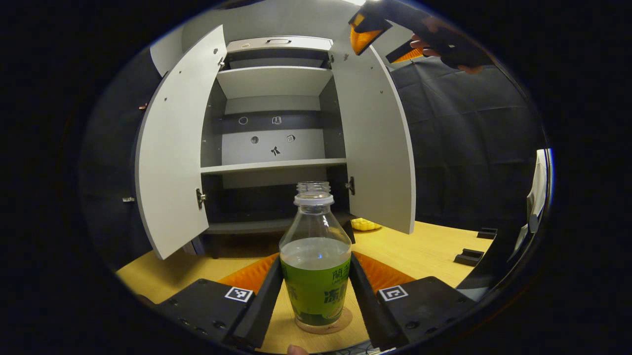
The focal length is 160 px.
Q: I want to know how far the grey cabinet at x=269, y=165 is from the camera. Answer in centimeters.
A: 43.6
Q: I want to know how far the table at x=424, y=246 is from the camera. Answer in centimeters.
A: 38.9
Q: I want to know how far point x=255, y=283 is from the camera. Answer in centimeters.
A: 8.1
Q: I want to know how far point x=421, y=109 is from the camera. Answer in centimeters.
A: 98.0
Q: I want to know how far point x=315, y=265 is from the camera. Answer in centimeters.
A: 9.6
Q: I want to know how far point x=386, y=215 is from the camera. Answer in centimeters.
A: 33.6
